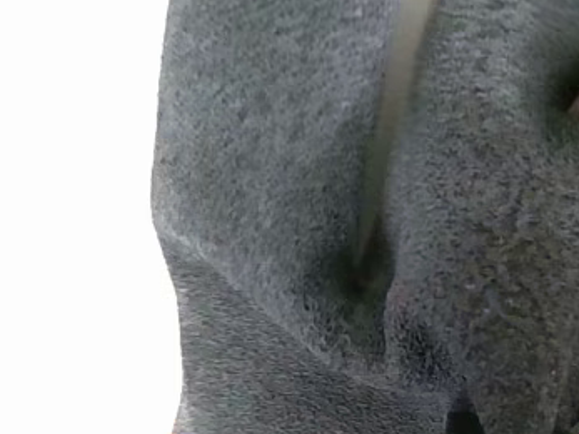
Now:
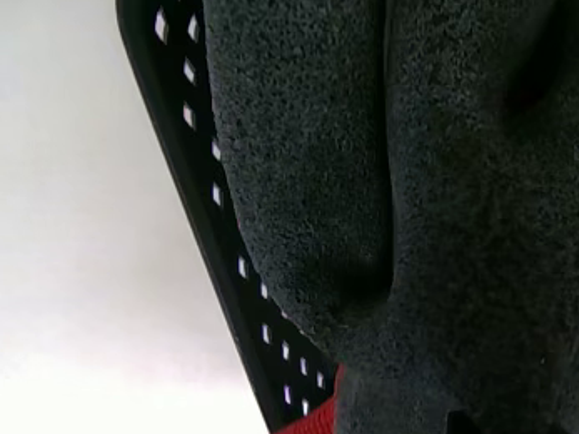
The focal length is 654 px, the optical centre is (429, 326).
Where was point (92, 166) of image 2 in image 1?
out of view
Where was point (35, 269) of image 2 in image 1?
out of view
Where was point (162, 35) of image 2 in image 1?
out of view
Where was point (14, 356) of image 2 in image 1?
out of view
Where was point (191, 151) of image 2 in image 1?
out of view
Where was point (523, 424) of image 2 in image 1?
on the gripper
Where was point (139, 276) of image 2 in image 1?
out of view
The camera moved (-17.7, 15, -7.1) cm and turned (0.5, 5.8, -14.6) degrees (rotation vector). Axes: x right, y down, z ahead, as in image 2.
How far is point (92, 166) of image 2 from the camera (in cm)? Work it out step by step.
In image 1: out of view, so can't triangulate
Estimated depth ≈ 23.2 cm
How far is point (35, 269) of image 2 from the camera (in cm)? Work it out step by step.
In image 1: out of view, so can't triangulate
Estimated depth ≈ 24.8 cm
